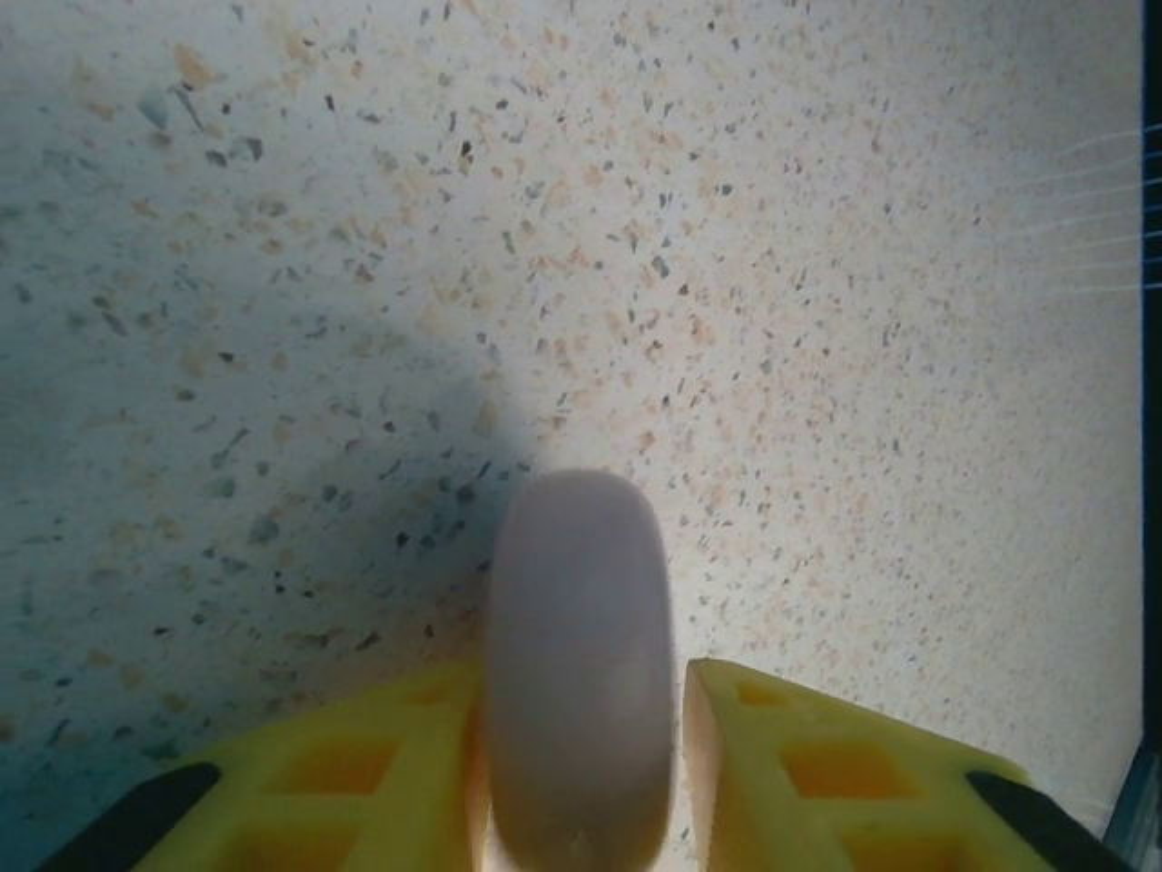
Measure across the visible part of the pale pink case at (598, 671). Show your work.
Physical size ~ 1.8 cm
Opposite edges: (485, 671), (674, 671)
Size in pixels = 674 - 485 = 189 px
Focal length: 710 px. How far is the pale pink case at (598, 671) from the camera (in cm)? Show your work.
Depth = focal length * physical size / size in pixels = 710 * 1.8 / 189 = 6.8 cm
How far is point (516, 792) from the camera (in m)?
0.07
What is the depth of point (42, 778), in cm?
7.1
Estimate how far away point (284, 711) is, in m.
0.09
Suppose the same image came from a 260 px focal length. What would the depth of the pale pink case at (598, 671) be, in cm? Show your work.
Depth = focal length * physical size / size in pixels = 260 * 1.8 / 189 = 2.5 cm
